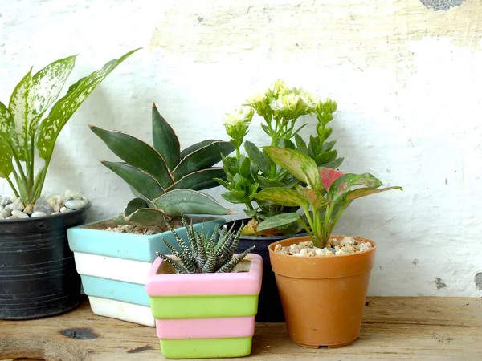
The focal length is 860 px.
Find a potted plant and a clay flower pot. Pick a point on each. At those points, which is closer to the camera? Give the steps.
Potted plant: pixel (267, 172), depth ≈ 93.9 cm
Clay flower pot: pixel (205, 310), depth ≈ 83.9 cm
Comparison: 83.9 < 93.9
Answer: clay flower pot
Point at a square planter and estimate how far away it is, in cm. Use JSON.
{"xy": [121, 265], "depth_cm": 94.2}
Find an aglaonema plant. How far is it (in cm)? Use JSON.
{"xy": [315, 193], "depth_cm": 84.3}
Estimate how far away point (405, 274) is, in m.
1.024
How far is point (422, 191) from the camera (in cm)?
101.2
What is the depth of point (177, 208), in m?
0.953
